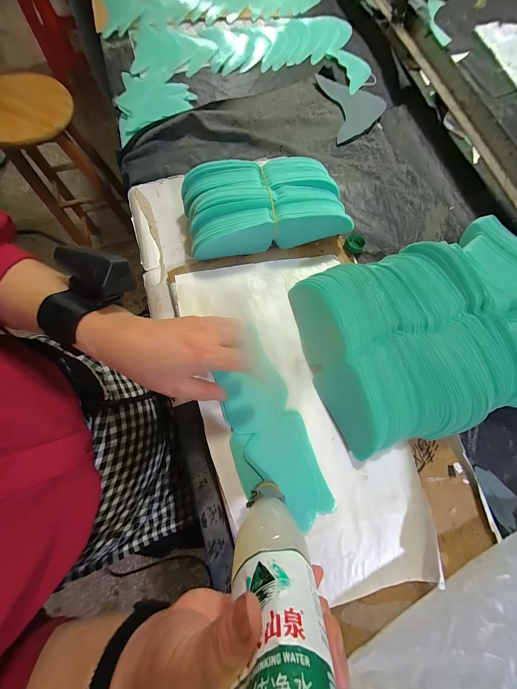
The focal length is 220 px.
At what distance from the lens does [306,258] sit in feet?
1.18

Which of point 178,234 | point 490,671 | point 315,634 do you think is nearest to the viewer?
point 315,634

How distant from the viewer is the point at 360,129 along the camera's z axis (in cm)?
42.1

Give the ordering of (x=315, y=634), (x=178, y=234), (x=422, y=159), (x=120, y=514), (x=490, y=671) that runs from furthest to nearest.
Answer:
(x=422, y=159), (x=178, y=234), (x=120, y=514), (x=490, y=671), (x=315, y=634)

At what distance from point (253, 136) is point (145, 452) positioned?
57.5 cm

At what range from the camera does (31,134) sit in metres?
0.62

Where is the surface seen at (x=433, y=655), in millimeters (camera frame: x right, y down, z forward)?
(165, 293, 209)

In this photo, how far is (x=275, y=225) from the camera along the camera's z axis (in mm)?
311

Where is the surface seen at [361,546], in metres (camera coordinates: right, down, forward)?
(0.121, 0.238, 0.261)

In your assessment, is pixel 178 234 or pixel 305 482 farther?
pixel 178 234

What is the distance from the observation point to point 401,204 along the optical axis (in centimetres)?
40.3

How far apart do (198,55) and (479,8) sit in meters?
0.75

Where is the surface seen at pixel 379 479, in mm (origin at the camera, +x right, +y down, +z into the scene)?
(151, 168, 277)

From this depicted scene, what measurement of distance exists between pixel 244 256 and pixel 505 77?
0.74 meters

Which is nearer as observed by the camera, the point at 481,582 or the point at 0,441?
the point at 0,441

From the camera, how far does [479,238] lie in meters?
0.35

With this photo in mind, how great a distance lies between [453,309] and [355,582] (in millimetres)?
345

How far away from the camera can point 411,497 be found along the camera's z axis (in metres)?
0.27

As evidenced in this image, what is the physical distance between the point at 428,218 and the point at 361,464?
431mm

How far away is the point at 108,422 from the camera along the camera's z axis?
29.0cm

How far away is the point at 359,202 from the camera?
1.292 ft

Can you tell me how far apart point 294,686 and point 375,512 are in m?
0.21

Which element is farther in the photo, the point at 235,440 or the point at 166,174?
the point at 166,174
